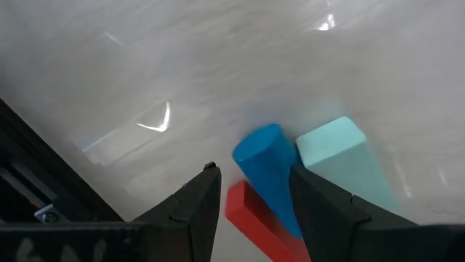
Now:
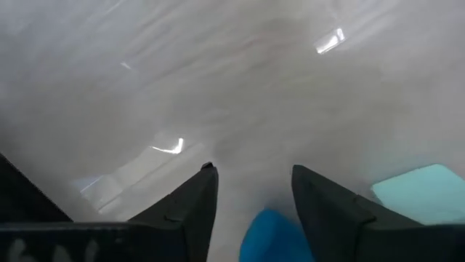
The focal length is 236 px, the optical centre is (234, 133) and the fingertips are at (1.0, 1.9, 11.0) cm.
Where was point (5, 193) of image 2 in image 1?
[11, 138]
